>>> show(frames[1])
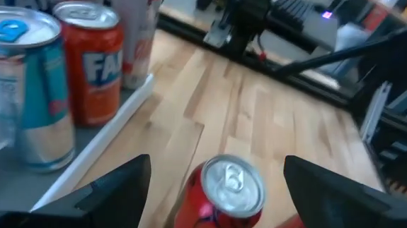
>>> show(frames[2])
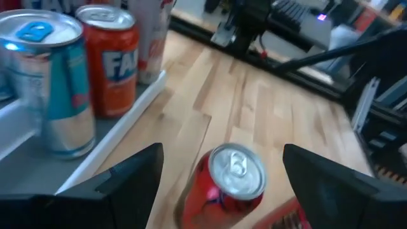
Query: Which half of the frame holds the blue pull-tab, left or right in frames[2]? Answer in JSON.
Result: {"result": "left"}
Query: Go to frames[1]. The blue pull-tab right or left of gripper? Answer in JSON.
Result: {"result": "left"}
